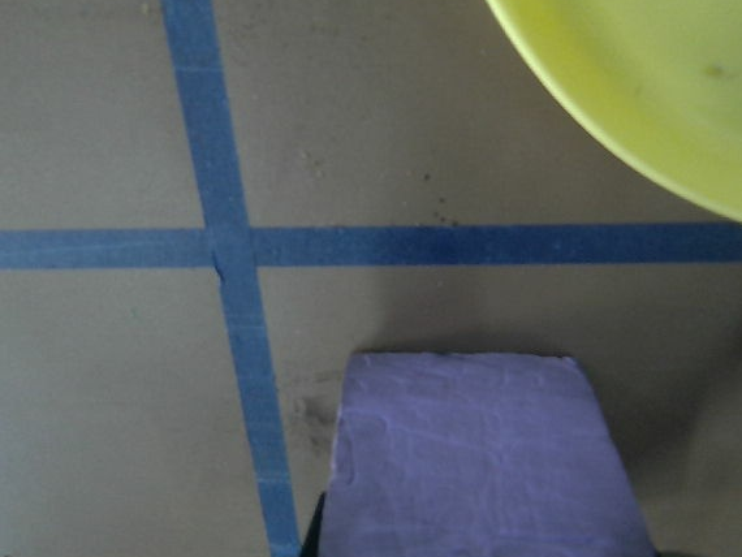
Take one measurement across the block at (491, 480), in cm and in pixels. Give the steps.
True size ≈ 5.8 cm
Edge pixels: (329, 480), (628, 480)
Apparent size = 628 − 329 = 299 px
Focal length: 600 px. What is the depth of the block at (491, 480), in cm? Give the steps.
Depth = focal length × true size / apparent size = 600 × 5.8 / 299 = 11.6 cm
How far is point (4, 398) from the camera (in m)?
0.165
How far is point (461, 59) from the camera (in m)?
0.121
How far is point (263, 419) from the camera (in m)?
0.166
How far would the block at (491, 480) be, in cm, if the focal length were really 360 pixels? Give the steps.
Depth = focal length × true size / apparent size = 360 × 5.8 / 299 = 7.0 cm
